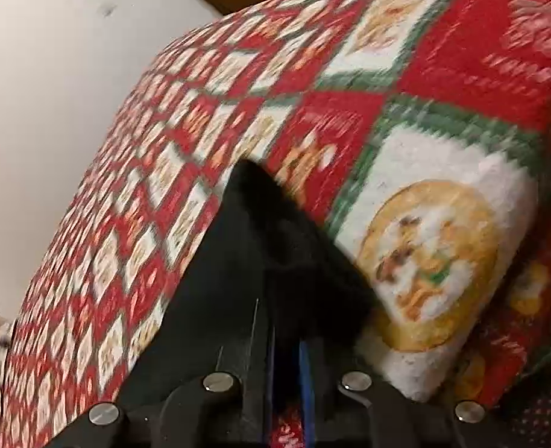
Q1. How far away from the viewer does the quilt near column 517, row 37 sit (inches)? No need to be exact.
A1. Looks like 4 in.

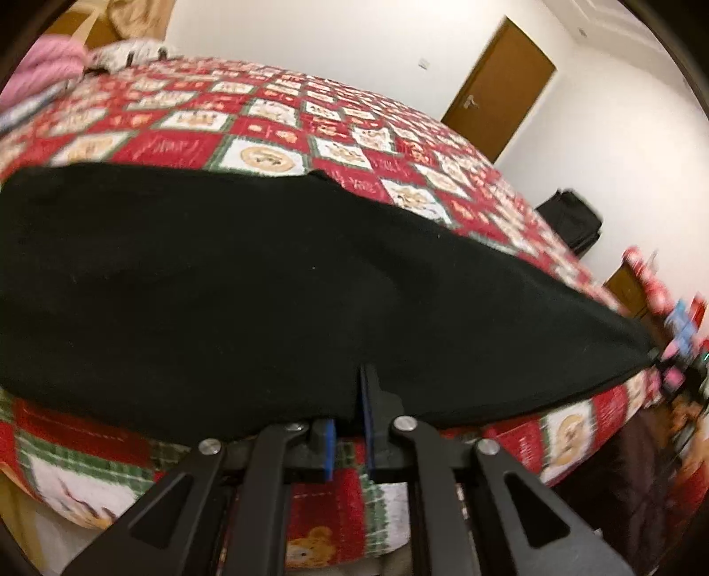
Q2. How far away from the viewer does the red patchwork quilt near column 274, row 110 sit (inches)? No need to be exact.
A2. Looks like 13 in.

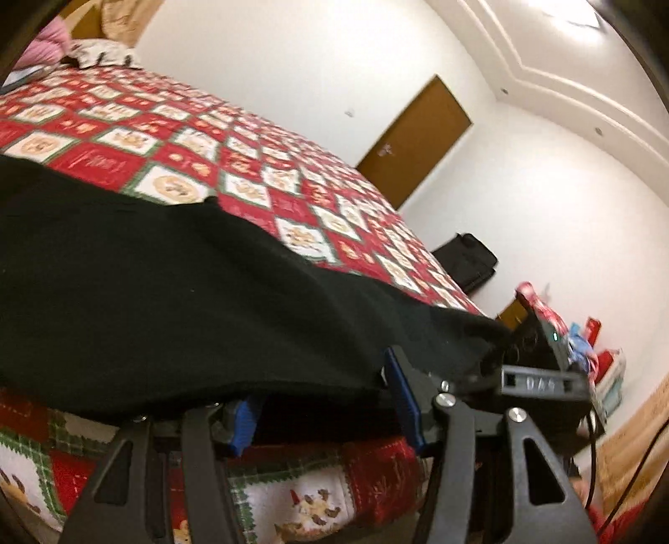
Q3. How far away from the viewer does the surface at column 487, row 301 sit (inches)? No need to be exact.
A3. Looks like 79 in.

